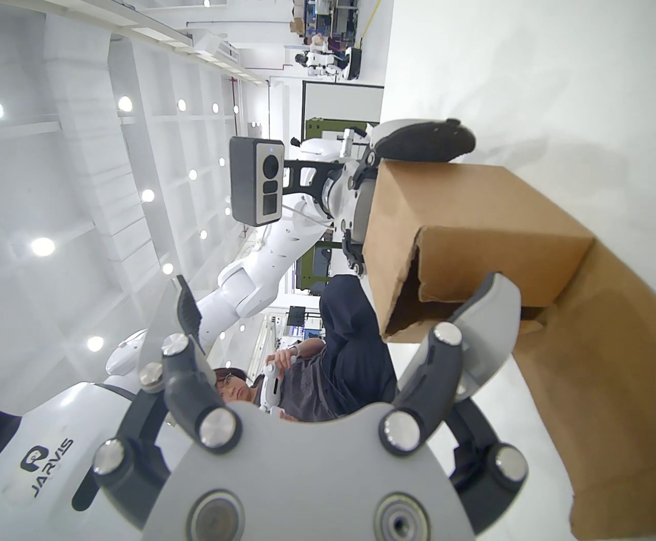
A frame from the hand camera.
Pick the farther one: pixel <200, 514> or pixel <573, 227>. pixel <573, 227>
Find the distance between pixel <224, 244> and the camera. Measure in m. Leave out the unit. 6.907
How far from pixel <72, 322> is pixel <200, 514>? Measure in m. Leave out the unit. 5.377
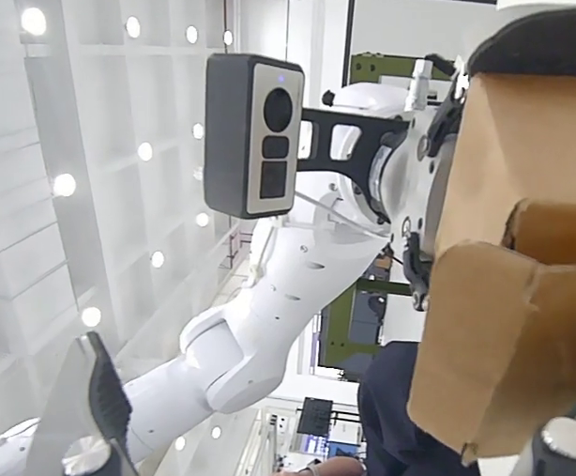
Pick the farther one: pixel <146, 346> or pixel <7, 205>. pixel <146, 346>
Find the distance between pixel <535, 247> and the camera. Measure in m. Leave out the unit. 0.091
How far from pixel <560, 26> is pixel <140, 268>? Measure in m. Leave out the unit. 6.568
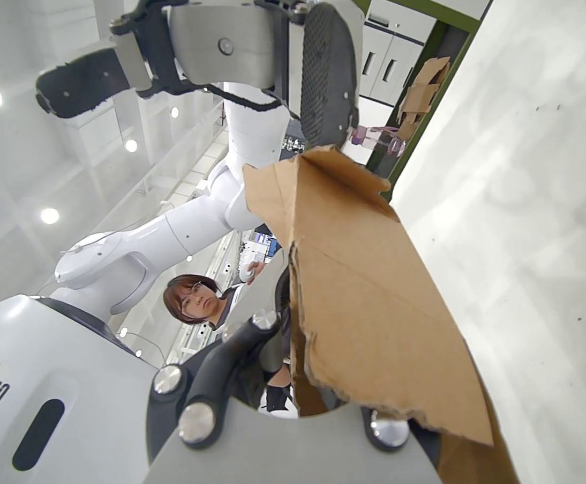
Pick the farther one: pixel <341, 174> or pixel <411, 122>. pixel <411, 122>
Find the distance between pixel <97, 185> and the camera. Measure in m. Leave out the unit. 4.346
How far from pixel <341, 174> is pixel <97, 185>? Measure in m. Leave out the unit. 5.472
